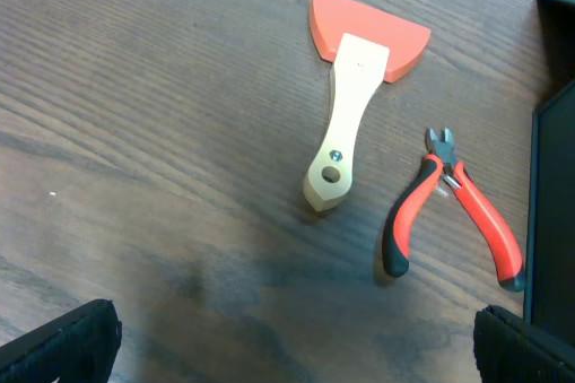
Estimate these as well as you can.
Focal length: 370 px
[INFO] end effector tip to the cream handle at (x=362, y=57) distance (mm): 197
